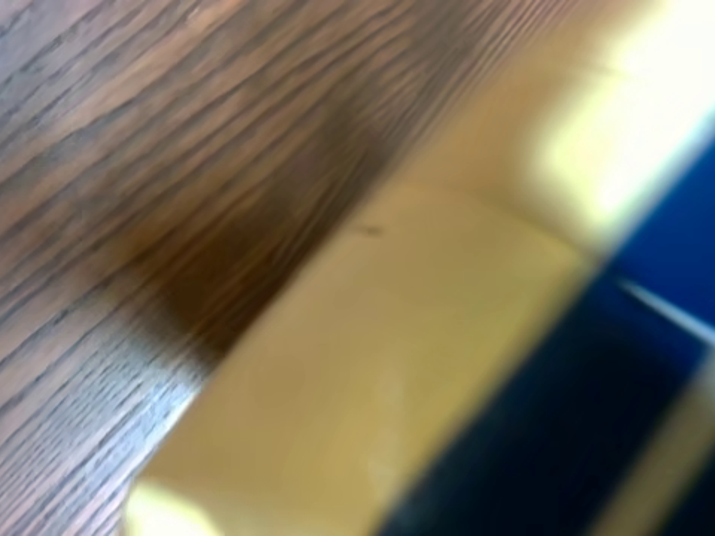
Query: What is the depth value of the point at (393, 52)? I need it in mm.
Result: 195 millimetres
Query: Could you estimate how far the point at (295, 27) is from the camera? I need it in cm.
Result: 16.4 centimetres
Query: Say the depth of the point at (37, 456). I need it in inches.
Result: 5.4 inches
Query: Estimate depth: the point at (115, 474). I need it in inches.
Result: 6.0 inches
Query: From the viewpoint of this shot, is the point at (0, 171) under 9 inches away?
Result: yes
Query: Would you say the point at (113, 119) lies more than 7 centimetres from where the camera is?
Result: yes
